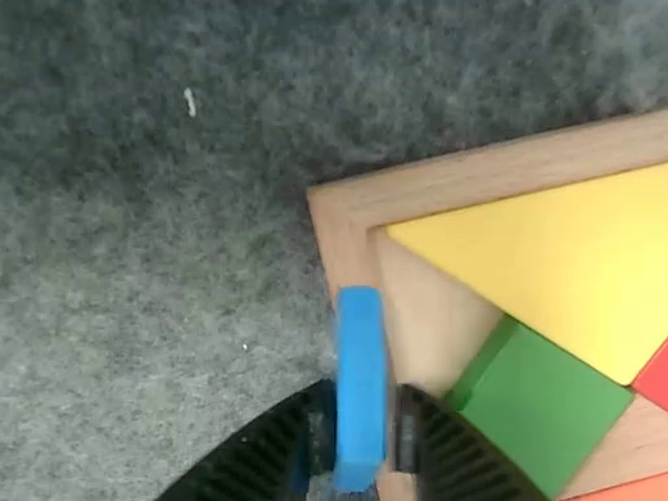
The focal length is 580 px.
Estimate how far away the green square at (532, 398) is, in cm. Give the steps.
Actual span ~ 3.6 cm
Edges: (478, 357), (595, 447)
Apparent span = sqrt((595 - 478)**2 + (447 - 357)**2) = 148 px
Depth = focal length * actual span / apparent span = 580 * 3.6 / 148 = 14.1 cm
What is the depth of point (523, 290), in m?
0.12
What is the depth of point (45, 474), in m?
0.13
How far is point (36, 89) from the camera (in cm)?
10.6
